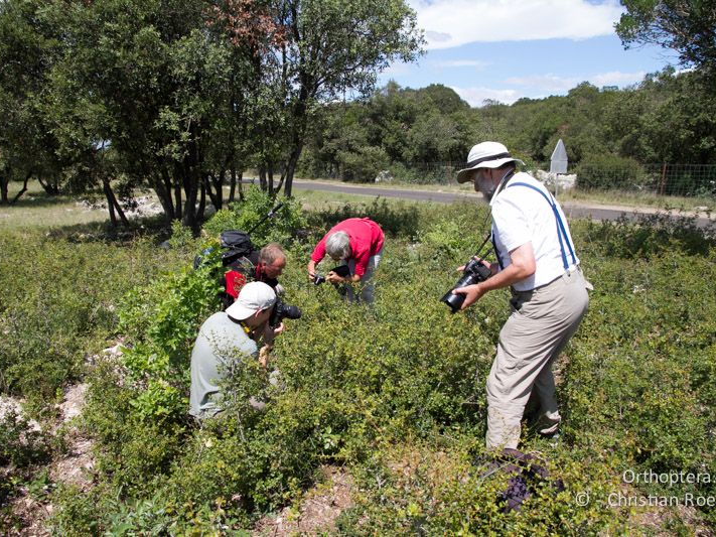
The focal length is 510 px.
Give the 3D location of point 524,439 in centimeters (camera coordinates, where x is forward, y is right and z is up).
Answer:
(293, 95, -98)

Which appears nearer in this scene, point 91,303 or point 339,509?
point 339,509

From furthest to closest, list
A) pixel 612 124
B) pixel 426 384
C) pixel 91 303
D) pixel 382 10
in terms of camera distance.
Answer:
pixel 612 124 → pixel 382 10 → pixel 91 303 → pixel 426 384

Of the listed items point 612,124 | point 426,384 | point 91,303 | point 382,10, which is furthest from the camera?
point 612,124

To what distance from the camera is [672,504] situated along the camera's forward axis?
10.1 ft

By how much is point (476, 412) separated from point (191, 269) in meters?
2.43

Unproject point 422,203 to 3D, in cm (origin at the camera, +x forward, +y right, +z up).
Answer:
(1807, 227, 232)

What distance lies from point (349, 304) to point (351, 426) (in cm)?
174

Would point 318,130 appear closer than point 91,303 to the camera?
No

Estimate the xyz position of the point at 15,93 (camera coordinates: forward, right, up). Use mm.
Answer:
(12780, -8721, 4463)

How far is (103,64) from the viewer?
11147 millimetres

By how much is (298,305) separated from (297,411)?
1966mm

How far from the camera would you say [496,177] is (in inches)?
124

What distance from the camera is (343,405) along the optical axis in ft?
10.8

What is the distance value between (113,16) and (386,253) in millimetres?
8074

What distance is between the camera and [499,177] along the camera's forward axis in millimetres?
3132

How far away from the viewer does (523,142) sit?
4396 cm

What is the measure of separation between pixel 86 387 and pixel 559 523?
437cm

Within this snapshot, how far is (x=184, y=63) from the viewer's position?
35.7 ft

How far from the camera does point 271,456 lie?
3172 mm

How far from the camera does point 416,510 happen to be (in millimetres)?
2304

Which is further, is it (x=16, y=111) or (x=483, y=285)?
(x=16, y=111)

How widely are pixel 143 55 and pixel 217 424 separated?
10437mm
